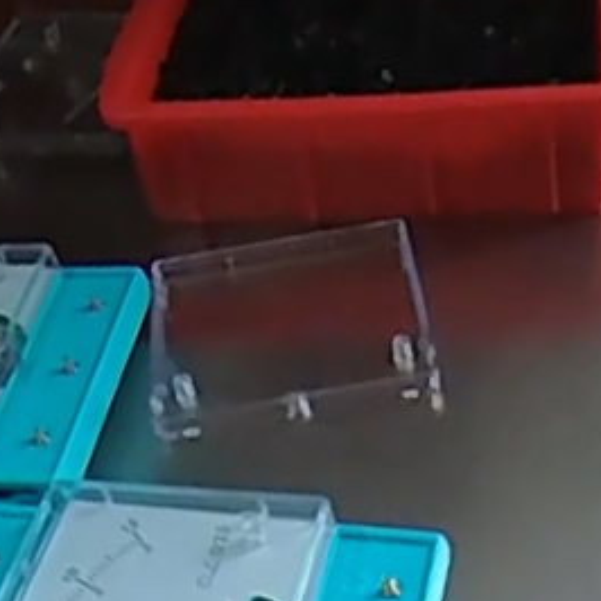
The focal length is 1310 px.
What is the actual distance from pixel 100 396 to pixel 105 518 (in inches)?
2.42

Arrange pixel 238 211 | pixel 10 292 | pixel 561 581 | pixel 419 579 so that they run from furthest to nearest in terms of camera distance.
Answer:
pixel 238 211, pixel 10 292, pixel 561 581, pixel 419 579

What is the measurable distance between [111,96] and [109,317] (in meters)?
0.091

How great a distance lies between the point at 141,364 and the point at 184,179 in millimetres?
82

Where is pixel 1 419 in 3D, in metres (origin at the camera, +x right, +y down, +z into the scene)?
(-0.094, 0.037, 0.421)

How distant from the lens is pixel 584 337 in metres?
0.478

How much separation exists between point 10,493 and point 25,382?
44 millimetres

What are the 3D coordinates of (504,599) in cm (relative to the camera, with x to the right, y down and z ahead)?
(6.2, 9.0, 39.5)

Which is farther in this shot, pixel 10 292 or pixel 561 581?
pixel 10 292

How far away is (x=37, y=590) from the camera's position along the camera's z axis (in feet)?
1.196

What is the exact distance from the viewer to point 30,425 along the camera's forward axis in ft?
1.368

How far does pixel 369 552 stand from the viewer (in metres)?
0.360

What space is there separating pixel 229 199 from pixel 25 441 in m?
0.141

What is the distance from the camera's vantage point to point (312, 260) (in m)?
0.498

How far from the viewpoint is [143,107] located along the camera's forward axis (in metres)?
0.490

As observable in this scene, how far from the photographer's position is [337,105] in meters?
0.473

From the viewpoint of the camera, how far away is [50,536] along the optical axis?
0.377 m

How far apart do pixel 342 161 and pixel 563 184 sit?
8.4cm

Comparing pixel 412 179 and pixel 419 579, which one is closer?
pixel 419 579

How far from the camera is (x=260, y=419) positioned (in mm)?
445

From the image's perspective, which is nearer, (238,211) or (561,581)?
(561,581)

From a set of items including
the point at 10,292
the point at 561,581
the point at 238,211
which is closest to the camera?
the point at 561,581

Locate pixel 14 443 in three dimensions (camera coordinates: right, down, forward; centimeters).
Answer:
(-8.8, 4.4, 41.2)
